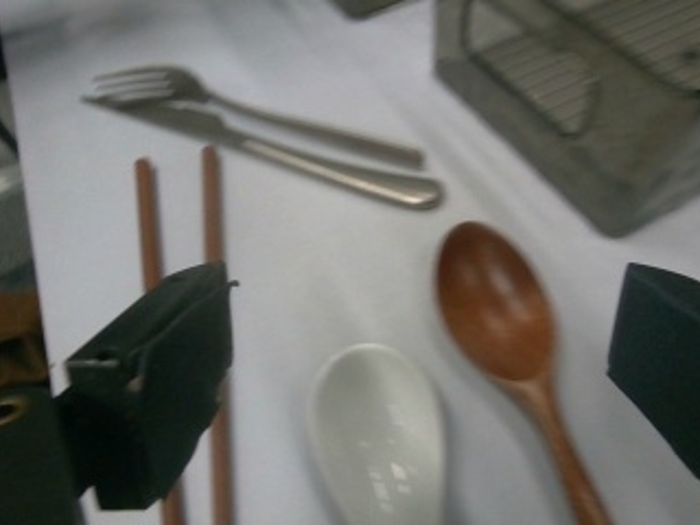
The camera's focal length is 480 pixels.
distance from camera to the white spoon at x=375, y=432, in centimeters? No need to be exact. Reply in plain English.
Maybe 16 cm.
Between the wooden spoon at x=506, y=318 and the surface at x=440, y=228, which is nearer the lens? Reply in plain English.
The wooden spoon at x=506, y=318 is nearer.
Could you estimate how far the surface at x=237, y=154 is from the camera, in centimeters? No need to be exact. Reply in plain English.
Its depth is about 25 cm.
How far is the surface at x=281, y=22 from me, looking through this camera, in centimeters? No need to be exact. Reply in plain English.
Somewhere near 32 cm.
Tell me how far into the scene the surface at x=567, y=178 sits, measured from the camera. (Unit: centimeters) No need to be exact. Reply in plain English.
Roughly 20 cm from the viewpoint.
For this image, determine the depth of the surface at x=541, y=176. (Unit: centimeters) No need to be exact. Reply in plain English.
Its depth is about 22 cm.
